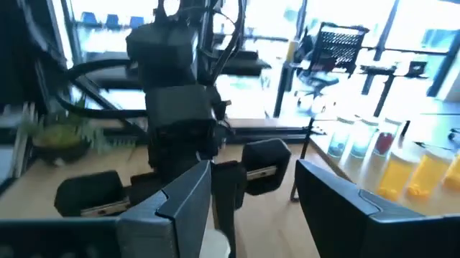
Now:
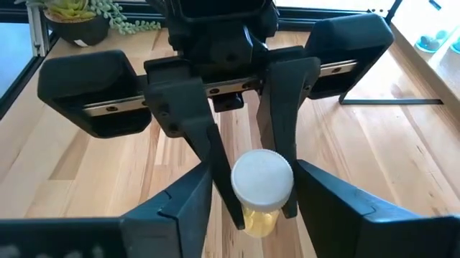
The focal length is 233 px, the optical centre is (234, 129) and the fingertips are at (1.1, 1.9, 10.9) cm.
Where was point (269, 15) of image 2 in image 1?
[211, 143]
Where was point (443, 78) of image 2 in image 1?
[348, 176]
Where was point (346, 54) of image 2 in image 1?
[269, 161]
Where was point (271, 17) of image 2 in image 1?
[212, 144]
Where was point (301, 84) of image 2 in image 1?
[234, 186]
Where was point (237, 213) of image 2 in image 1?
out of view
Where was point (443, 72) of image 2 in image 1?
[348, 171]
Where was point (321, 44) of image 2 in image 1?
[249, 159]
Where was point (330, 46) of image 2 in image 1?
[254, 160]
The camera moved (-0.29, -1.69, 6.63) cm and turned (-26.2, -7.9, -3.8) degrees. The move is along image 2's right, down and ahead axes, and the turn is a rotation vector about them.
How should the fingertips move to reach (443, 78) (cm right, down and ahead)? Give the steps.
Same point in image 1: (348, 176)
Lens distortion: small
Corrected for the turn = (348, 176) rotated by (26.2, 7.9, 3.8) degrees = (392, 76)
Parallax in x = 392 - 443 = -51 px
Pixels from centre = 392 - 234 = 158 px
Depth = (focal length × move right - pixels from centre × move ahead) / parallax = (233 × (-0.29) - 158 × 6.63) / (-51) = (-67.57 - 1047.54) / (-51) = -1115.11 / (-51) = 21.9 cm
Right of the camera ≈ 19.8 cm
Down from the camera ≈ -4.9 cm
From the fingertips = (right, down, depth) - fingertips = (19.8, -4.9, 21.9) - (1.1, 1.9, 10.9) = (18.7, -6.8, 11.0) cm
Between the fingers? no
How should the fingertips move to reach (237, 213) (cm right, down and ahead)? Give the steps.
Same point in image 1: out of view, so can't triangulate
Depth ≈ 12.5 cm
Right of the camera = (x - centre x) × depth / focal length = (237 - 234) × 12.5 / 233 = 0.2 cm
Down from the camera = (y - centre y) × depth / focal length = (213 - 129) × 12.5 / 233 = 4.5 cm
From the fingertips = (right, down, depth) - fingertips = (0.2, 4.5, 12.5) - (1.1, 1.9, 10.9) = (-0.9, 2.6, 1.6) cm
Between the fingers? no
